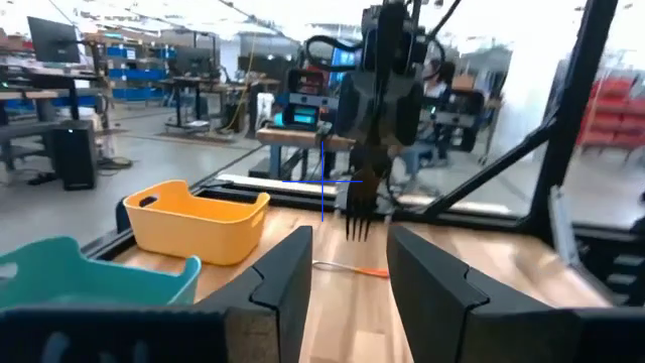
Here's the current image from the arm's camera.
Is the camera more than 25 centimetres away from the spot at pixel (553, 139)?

yes

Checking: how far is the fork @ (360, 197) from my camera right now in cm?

Close to 68.7 centimetres.

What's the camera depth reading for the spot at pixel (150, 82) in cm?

522.3 centimetres.

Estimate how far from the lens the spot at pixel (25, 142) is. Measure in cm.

Roughly 343.7 centimetres.

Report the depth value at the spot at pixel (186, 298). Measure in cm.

It's 31.5 centimetres away.

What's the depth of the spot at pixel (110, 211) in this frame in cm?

It's roughly 264.7 centimetres from the lens.

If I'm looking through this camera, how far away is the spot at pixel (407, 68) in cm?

Estimated at 31.3 centimetres.

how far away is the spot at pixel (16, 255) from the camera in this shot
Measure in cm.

Looks like 34.1 centimetres.

